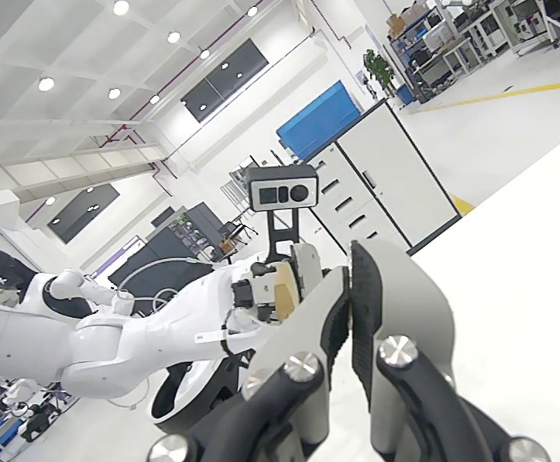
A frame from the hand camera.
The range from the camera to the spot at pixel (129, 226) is 6245 millimeters.
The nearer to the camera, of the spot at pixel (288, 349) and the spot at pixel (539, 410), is the spot at pixel (288, 349).
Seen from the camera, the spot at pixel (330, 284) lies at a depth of 111 millimeters.
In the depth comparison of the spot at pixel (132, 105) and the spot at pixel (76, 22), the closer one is the spot at pixel (76, 22).
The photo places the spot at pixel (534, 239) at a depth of 436 millimeters.
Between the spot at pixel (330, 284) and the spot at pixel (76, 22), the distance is 5306 millimeters.
